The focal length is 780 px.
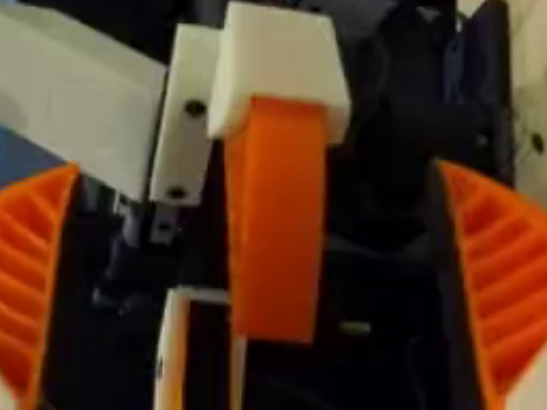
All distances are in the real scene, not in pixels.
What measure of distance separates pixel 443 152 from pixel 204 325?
0.587ft

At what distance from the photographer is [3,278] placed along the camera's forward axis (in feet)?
0.44

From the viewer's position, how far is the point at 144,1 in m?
0.33

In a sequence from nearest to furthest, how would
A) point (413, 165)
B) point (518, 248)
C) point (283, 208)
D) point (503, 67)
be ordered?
point (518, 248), point (283, 208), point (413, 165), point (503, 67)

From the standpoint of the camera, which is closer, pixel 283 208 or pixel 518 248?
pixel 518 248

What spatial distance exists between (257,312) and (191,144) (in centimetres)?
9.7

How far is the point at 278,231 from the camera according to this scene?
0.626ft

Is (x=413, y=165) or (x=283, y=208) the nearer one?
(x=283, y=208)

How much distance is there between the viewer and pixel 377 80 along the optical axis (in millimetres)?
347

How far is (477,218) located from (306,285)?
0.171 feet

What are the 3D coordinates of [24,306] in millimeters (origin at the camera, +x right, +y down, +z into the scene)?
(-42, 17, 131)

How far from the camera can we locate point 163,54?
0.33m

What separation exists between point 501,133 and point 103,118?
0.23 meters

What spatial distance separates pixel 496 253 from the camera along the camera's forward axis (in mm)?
145

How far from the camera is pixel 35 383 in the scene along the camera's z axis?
0.12 m

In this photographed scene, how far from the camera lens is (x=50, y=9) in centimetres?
30.7

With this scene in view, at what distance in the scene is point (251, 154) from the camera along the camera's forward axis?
0.634 ft

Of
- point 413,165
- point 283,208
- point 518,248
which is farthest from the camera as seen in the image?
point 413,165

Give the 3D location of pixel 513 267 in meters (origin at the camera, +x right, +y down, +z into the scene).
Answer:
(0.042, 0.011, 0.141)

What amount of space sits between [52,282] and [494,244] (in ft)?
0.26

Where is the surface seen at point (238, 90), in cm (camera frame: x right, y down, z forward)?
(-0.9, -3.0, 20.0)

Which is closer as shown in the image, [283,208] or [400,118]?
[283,208]

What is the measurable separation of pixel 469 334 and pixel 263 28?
12.6 cm
